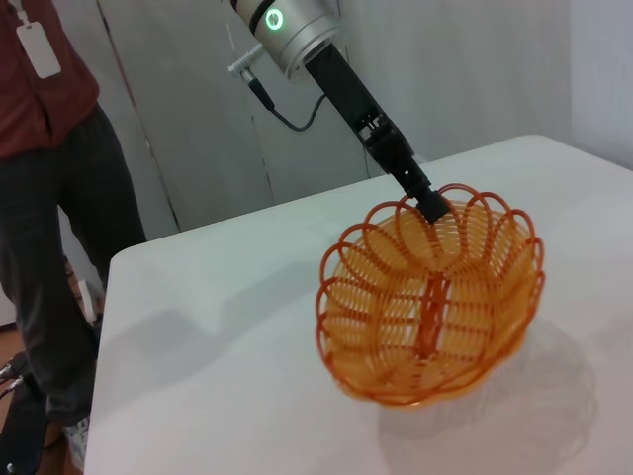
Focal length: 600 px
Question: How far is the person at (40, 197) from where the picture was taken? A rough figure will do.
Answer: Approx. 121 cm

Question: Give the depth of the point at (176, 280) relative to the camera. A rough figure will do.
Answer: Approx. 66 cm

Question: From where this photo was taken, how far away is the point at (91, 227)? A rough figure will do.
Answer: Approx. 139 cm

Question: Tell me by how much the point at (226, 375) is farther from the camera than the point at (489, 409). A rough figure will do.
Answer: Approx. 8 cm

